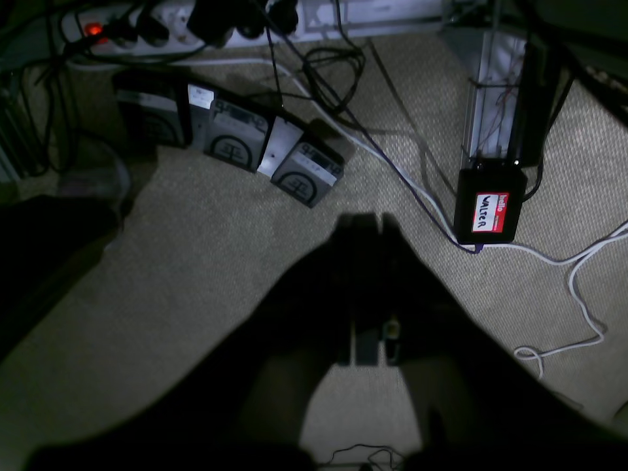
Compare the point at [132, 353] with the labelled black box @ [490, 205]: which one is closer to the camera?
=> labelled black box @ [490, 205]
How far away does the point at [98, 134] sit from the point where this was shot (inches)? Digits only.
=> 26.4
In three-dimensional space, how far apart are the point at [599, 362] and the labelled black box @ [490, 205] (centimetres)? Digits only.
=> 69.8
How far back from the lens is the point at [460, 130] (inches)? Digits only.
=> 22.4
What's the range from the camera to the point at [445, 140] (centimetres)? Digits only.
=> 58.4
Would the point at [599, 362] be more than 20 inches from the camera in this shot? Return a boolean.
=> true
